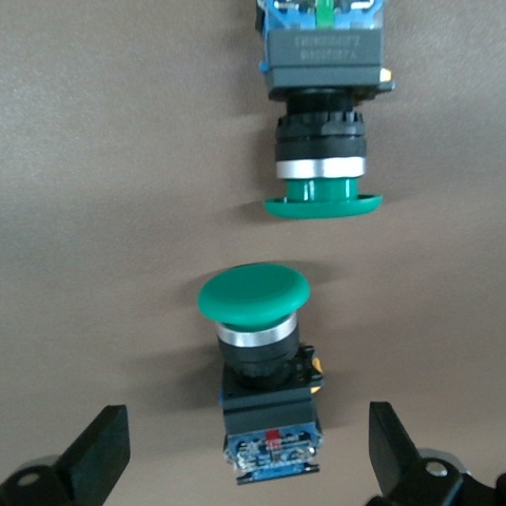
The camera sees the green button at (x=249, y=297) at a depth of 0.14 metres.
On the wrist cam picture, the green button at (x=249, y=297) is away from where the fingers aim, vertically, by 0.05 metres up.
